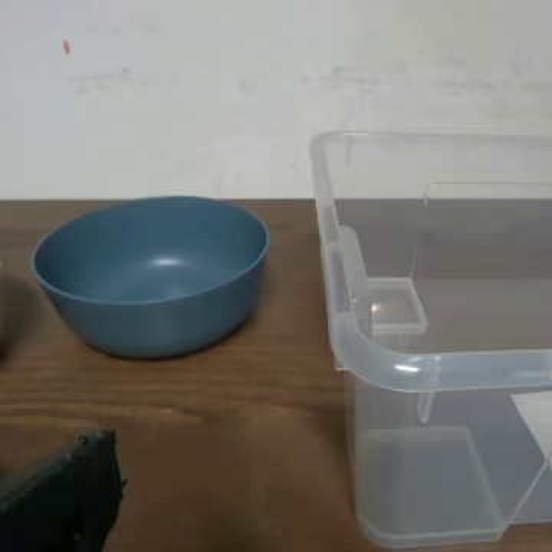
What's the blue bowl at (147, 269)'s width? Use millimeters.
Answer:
133 mm
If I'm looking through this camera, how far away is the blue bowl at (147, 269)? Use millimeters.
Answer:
430 mm
